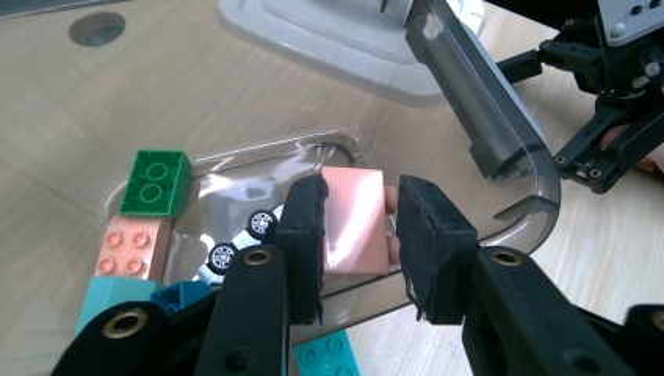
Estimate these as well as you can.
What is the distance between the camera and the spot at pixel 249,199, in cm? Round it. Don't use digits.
Twenty-five centimetres

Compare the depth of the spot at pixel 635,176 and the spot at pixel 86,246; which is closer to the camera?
The spot at pixel 86,246

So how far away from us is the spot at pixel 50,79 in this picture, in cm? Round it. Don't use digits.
Twenty-nine centimetres

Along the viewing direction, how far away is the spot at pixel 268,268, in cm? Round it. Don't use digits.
Seven centimetres

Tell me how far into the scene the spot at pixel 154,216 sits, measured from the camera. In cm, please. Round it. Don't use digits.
Twenty-two centimetres

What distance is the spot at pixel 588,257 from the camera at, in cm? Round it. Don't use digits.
Twenty-five centimetres

